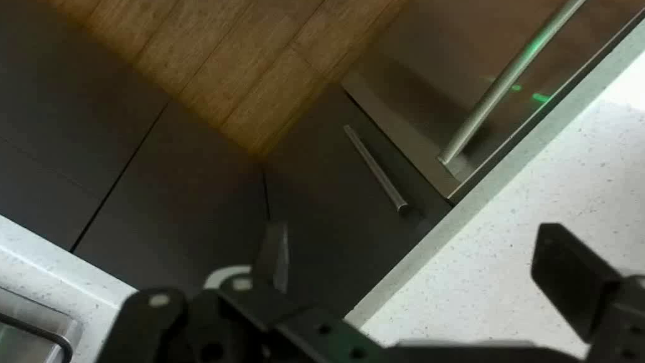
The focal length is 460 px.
Estimate the distance between the camera and point [625, 325]. I need it in inches. Leave out the unit. 3.7
Based on this photo, what's the distance between point [208, 111] and point [325, 21] (inches)? Leave out the unit. 16.1
Are the camera and point [23, 271] separated by more than 7 inches? Answer yes or no. Yes.
distance camera point [325, 21]
I need it in inches. Leave out the unit. 50.2
depth from camera for point [237, 210]
I need it in inches. Leave out the unit. 33.7
